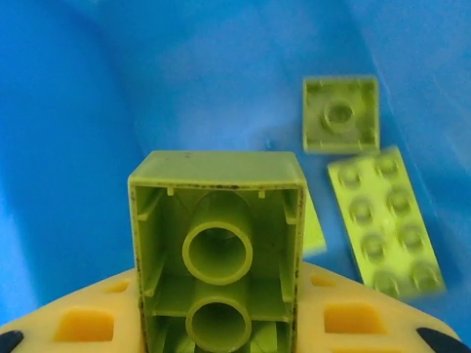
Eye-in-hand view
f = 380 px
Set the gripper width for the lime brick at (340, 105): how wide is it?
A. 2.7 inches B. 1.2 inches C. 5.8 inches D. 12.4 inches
B.
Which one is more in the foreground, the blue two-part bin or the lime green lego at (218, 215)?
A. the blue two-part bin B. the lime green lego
B.
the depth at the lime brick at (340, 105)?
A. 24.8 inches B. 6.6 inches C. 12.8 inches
B.
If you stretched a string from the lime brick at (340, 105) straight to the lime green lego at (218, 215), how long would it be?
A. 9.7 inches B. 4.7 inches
B.
